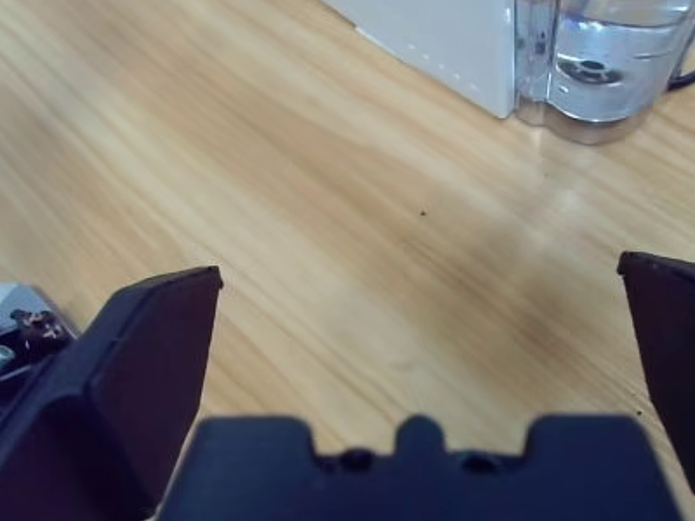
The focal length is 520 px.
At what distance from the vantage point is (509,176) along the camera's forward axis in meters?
0.298

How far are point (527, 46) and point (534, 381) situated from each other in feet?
0.556

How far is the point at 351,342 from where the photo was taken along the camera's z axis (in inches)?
11.73

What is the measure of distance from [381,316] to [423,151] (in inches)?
4.17

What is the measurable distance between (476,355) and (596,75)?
15.2 cm

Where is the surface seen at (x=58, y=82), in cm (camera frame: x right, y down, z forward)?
(-21.6, -13.3, 42.9)

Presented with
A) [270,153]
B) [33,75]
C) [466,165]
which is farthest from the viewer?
[33,75]

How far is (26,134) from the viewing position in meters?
0.423

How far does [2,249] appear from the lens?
1.303ft

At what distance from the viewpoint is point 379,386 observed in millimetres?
286

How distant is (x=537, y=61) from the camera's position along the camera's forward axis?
254mm

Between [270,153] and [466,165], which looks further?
[270,153]

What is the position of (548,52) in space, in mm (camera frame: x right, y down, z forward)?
(96, -100, 244)

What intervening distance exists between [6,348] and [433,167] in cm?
27.5

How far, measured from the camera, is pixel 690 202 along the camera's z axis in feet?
0.860

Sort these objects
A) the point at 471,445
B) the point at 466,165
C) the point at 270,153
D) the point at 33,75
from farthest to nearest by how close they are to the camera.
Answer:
the point at 33,75 → the point at 270,153 → the point at 466,165 → the point at 471,445

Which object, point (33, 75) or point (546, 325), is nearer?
point (546, 325)

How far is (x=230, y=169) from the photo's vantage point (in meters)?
0.359

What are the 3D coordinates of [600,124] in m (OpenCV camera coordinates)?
(0.137, -0.075, 0.271)

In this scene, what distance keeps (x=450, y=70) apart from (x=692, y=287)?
24.9 centimetres

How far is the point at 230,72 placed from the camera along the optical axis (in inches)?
15.06

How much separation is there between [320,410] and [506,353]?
0.359ft
